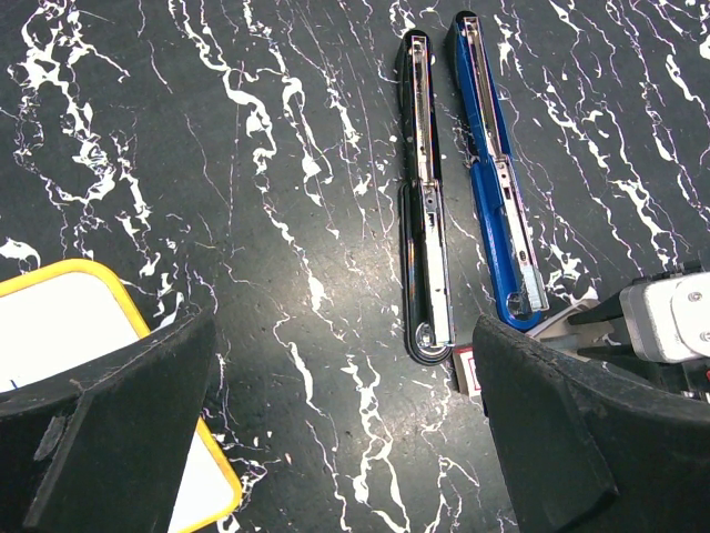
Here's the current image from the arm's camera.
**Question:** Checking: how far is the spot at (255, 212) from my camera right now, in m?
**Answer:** 0.370 metres

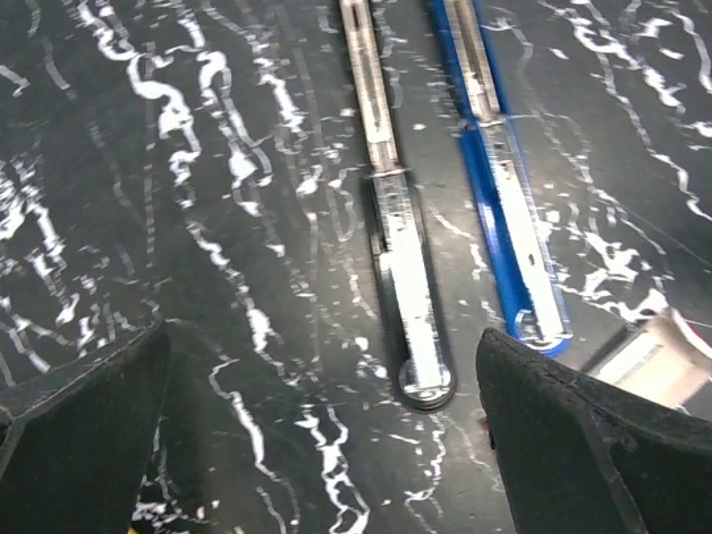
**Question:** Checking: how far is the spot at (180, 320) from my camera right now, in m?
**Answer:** 0.344 metres

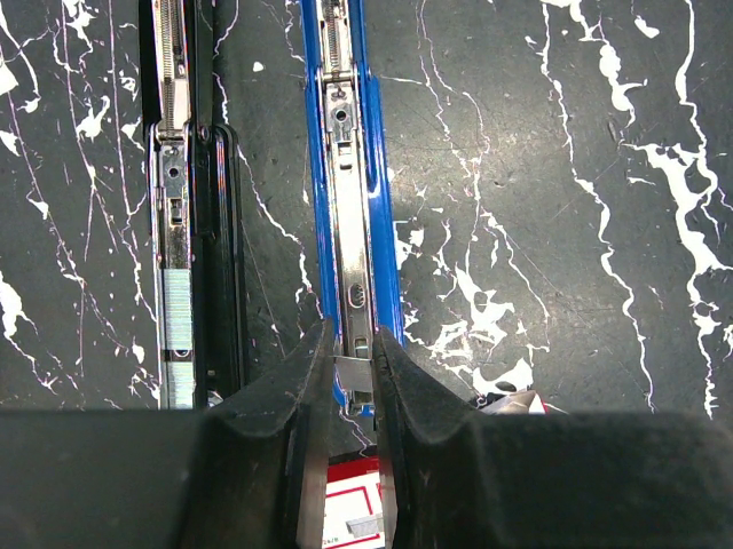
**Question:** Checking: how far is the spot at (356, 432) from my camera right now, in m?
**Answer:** 0.219 metres

